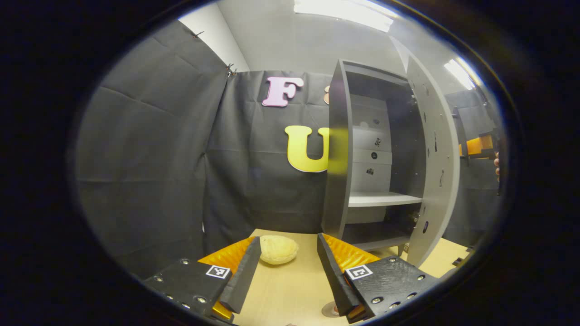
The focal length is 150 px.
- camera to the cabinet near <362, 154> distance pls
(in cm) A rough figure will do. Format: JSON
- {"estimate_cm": 71}
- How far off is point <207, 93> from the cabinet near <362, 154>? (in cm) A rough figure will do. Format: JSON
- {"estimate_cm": 108}
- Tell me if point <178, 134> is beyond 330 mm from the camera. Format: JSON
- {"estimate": true}
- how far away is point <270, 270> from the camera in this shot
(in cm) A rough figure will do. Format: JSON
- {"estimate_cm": 44}
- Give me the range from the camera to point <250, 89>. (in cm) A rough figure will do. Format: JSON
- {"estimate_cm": 94}
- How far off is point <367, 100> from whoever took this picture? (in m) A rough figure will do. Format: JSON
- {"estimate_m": 0.73}
